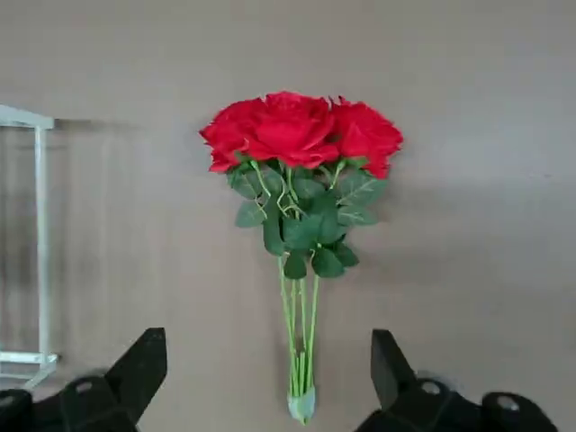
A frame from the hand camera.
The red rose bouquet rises 4 inches from the tabletop.
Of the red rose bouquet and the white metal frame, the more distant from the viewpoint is the white metal frame.
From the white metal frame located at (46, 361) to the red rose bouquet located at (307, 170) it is 16 inches.
